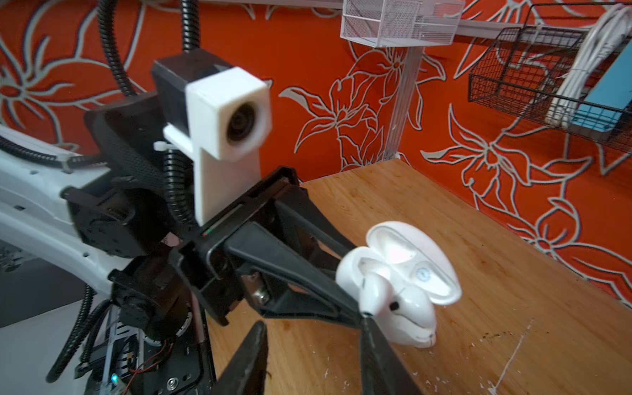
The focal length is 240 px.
The distance from the camera to the spot at pixel x=413, y=98 is 81 cm.
In camera coordinates, the spot at pixel x=365, y=57 has a depth of 69 cm.
The spot at pixel x=38, y=250 is more remote from the camera than the spot at pixel x=258, y=284 by 13 cm.
Ranking the spot at pixel x=525, y=58 and the spot at pixel x=97, y=35 by depth, the farther comes out as the spot at pixel x=525, y=58.
Between the spot at pixel x=365, y=57 and the spot at pixel x=97, y=35, the distance is 60 cm.
